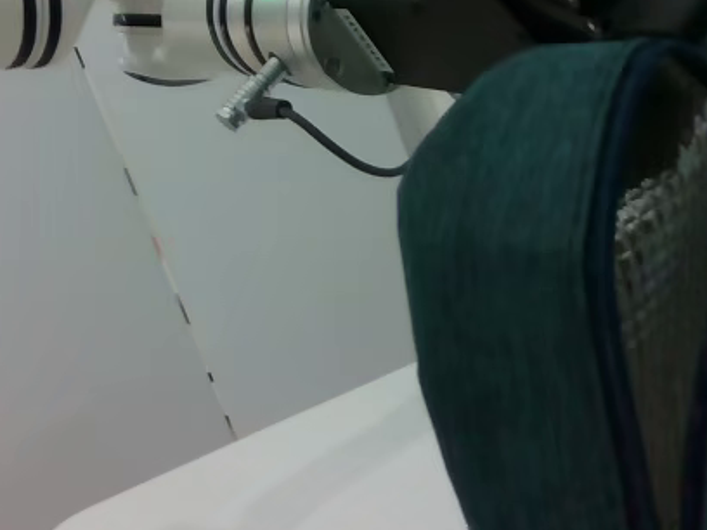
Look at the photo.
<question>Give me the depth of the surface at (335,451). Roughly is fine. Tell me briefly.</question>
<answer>Approximately 0.6 meters.</answer>
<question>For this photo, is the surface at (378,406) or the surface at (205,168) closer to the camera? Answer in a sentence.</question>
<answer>That's the surface at (378,406).</answer>
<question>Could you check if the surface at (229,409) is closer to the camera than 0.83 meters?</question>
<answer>No</answer>
